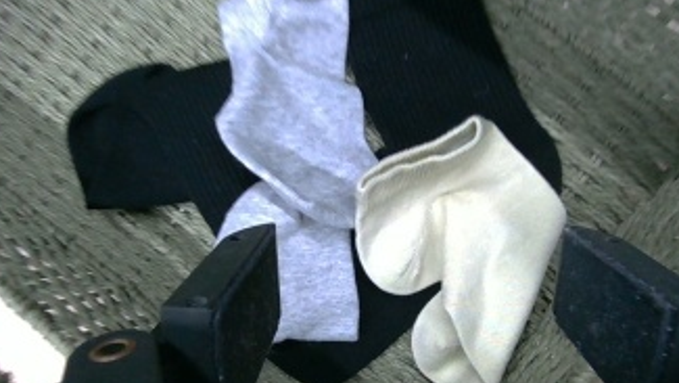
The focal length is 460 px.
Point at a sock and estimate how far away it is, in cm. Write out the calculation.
Position in the image: (460, 210)
Endpoints: (416, 150), (517, 335)
Size in the image = √((517 − 416)² + (335 − 150)²) = 211 px
Actual size ≈ 9.5 cm
Distance = focal length × actual size ÷ size in the image = 460 × 9.5 ÷ 211 = 20.7 cm
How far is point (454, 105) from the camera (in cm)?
22.6
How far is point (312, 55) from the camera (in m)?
0.226
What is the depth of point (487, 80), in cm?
22.5
